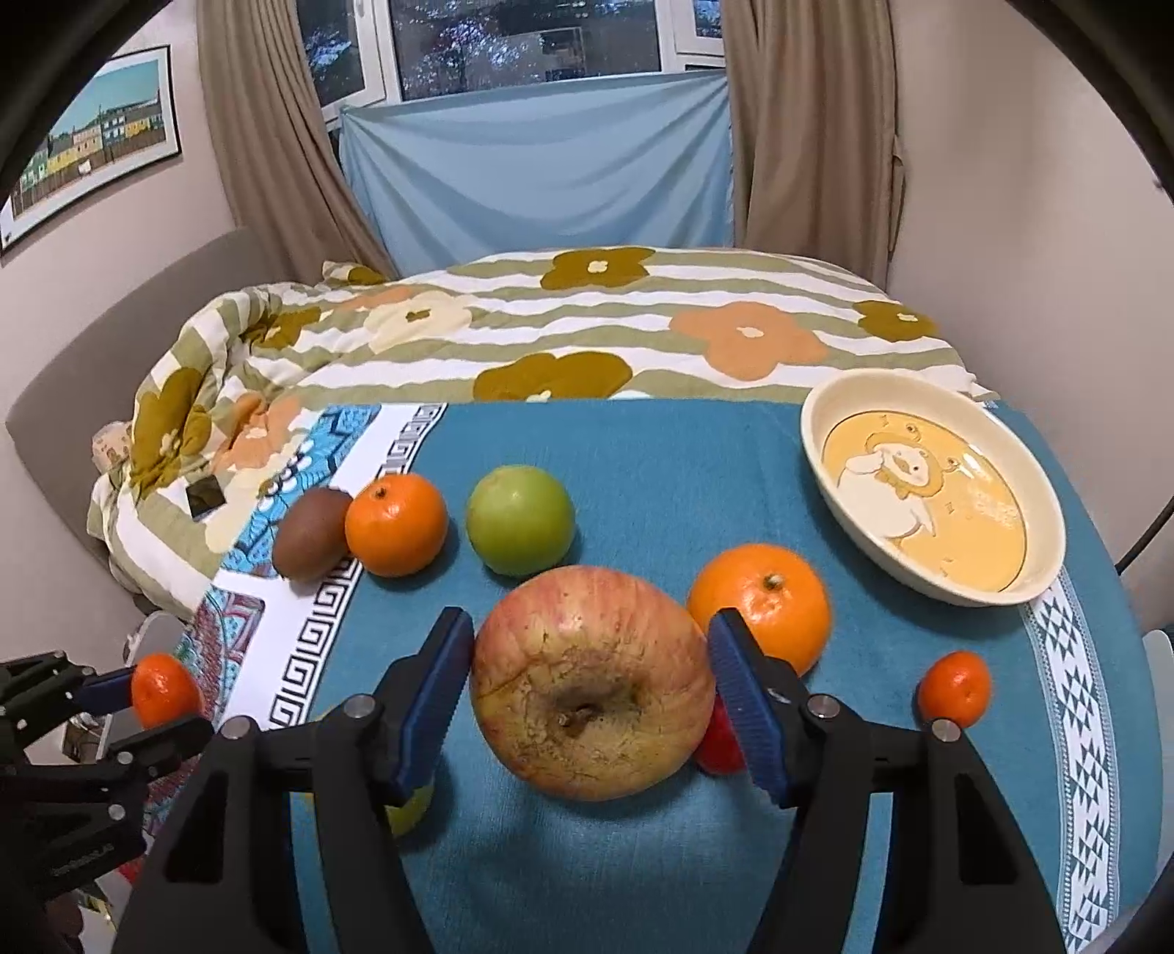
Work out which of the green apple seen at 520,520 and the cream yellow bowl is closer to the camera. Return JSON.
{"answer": "green apple"}
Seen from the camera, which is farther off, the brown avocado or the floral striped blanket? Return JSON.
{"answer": "floral striped blanket"}
